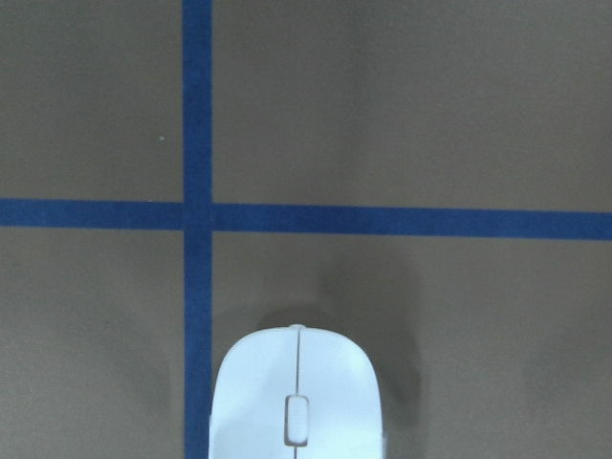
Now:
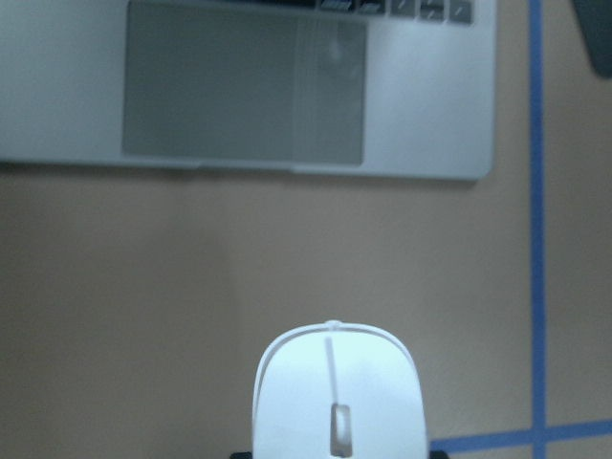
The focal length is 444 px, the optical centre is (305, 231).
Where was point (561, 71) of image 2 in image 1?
out of view
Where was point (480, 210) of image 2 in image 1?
out of view
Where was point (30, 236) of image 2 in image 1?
out of view
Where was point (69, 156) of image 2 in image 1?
out of view
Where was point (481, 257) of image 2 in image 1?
out of view
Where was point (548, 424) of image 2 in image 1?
out of view
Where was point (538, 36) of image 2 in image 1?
out of view
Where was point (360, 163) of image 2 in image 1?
out of view
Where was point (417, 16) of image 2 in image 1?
out of view
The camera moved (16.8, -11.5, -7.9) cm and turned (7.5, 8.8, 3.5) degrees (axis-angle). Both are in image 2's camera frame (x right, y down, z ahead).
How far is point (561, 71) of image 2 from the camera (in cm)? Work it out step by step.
Match in image 1: out of view, so can't triangulate
Depth by eye ~ 29.5 cm
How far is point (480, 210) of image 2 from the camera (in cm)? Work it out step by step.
Match in image 1: out of view, so can't triangulate
Depth by eye ~ 28.5 cm
